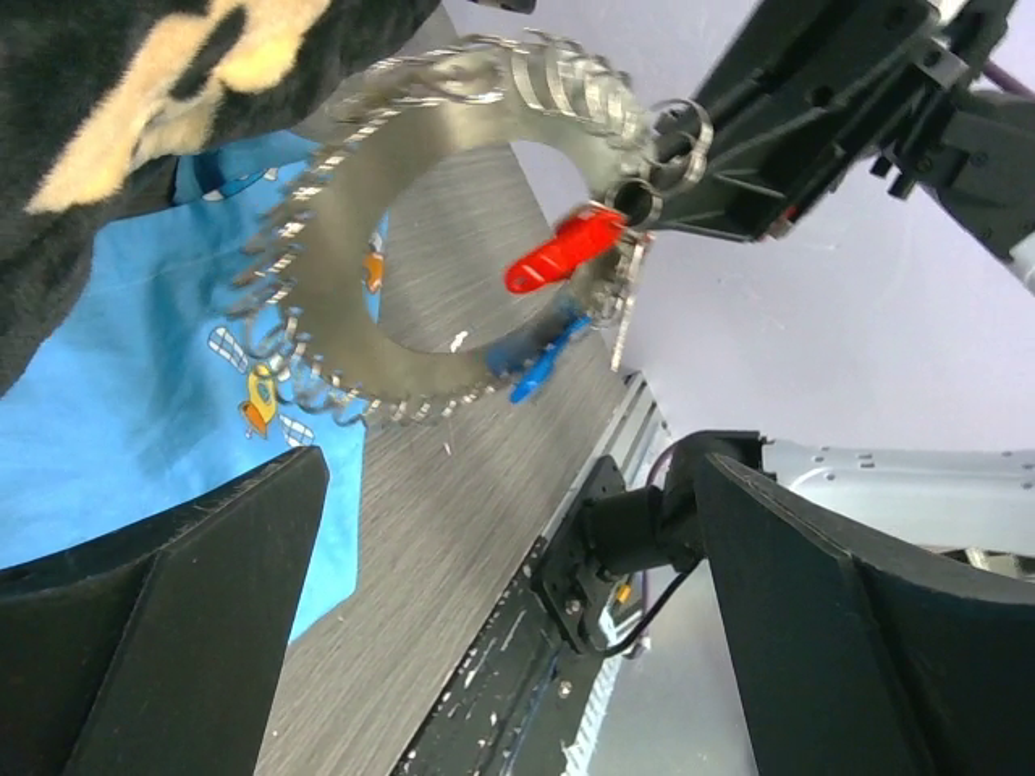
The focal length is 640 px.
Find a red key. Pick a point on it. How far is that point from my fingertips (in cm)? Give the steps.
Where the fingertips would meet: pixel (507, 462), depth ≈ 14.9 cm
Red key: pixel (587, 233), depth ≈ 22.4 cm
Forward = object depth - fingertip depth = 22.4 - 14.9 = 7.5 cm
Right of the fingertips ≈ 2.7 cm
Down from the fingertips ≈ -7.3 cm
Straight-line distance = √(forward² + right² + down²) = √(7.5² + 2.7² + (-7.3)²) = 10.8 cm
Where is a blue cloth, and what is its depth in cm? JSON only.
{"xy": [126, 419], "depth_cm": 24.0}
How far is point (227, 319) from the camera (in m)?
0.271
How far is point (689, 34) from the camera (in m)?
0.635
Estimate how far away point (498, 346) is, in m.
0.257
